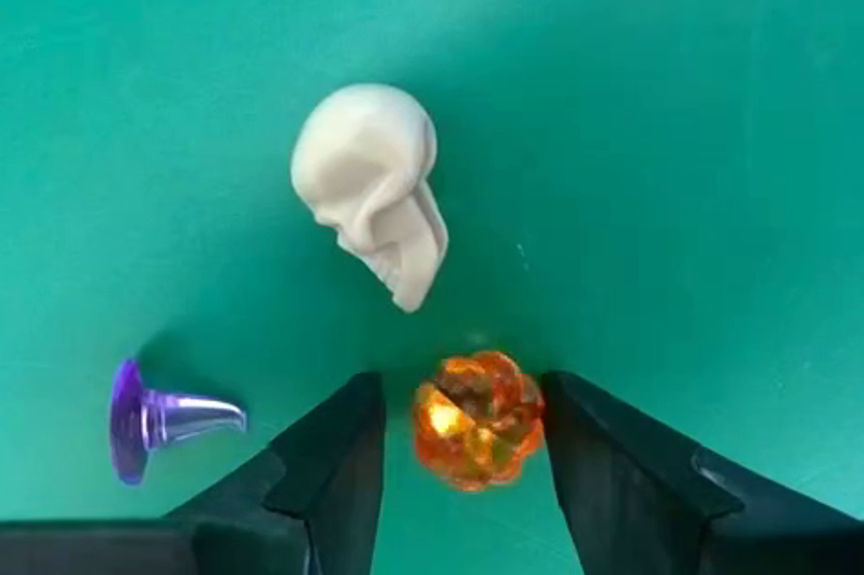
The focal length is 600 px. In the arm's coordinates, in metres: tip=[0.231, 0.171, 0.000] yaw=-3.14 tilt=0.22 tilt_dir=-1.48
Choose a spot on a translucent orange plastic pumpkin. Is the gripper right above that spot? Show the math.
Translucent orange plastic pumpkin: at (473, 418)
Spot straight below the gripper: (465, 402)
Offset right in the image ≈ 0.001 m
Offset up in the image ≈ -0.001 m
Image right, in the arm's axes = (cos(yaw), sin(yaw)) = (cos(-3.14), sin(-3.14)) = (-1.000, -0.002)
Image up, in the arm's axes = (-sin(yaw), cos(yaw)) = (0.002, -1.000)
Move = offset right · image right + offset up · image up = 0.001 · (-1.000, -0.002) + (-0.001) · (0.002, -1.000) = (-0.001, 0.001) m
Goal = tip + move = (0.231, 0.171) + (-0.001, 0.001) = (0.230, 0.172) m
Distance to move = √((-0.001)² + 0.001²) = 0.001 m
Lined up (within 0.02 m)? 0.001 < 0.02, so yes
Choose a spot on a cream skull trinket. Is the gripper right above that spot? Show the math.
Cream skull trinket: at (374, 187)
Spot straight below the gripper: (465, 402)
Offset right in the image ≈ -0.015 m
Offset up in the image ≈ 0.038 m
Image right, in the arm's axes = (cos(yaw), sin(yaw)) = (cos(-3.14), sin(-3.14)) = (-1.000, -0.002)
Image up, in the arm's axes = (-sin(yaw), cos(yaw)) = (0.002, -1.000)
Move = offset right · image right + offset up · image up = -0.015 · (-1.000, -0.002) + 0.038 · (0.002, -1.000) = (0.015, -0.038) m
Goal = tip + move = (0.231, 0.171) + (0.015, -0.038) = (0.246, 0.133) m
Distance to move = √(0.015² + (-0.038)²) = 0.041 m
Lined up (within 0.02 m)? 0.041 ≥ 0.02, so no
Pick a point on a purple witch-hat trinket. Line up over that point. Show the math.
Purple witch-hat trinket: at (158, 418)
Spot straight below the gripper: (465, 402)
Offset right in the image ≈ -0.054 m
Offset up in the image ≈ -0.002 m
Image right, in the arm's axes = (cos(yaw), sin(yaw)) = (cos(-3.14), sin(-3.14)) = (-1.000, -0.002)
Image up, in the arm's axes = (-sin(yaw), cos(yaw)) = (0.002, -1.000)
Move = offset right · image right + offset up · image up = -0.054 · (-1.000, -0.002) + (-0.002) · (0.002, -1.000) = (0.054, 0.002) m
Goal = tip + move = (0.231, 0.171) + (0.054, 0.002) = (0.285, 0.173) m
Distance to move = √(0.054² + 0.002²) = 0.054 m
Lined up to begin with (within 0.02 m)? 0.054 ≥ 0.02, so no
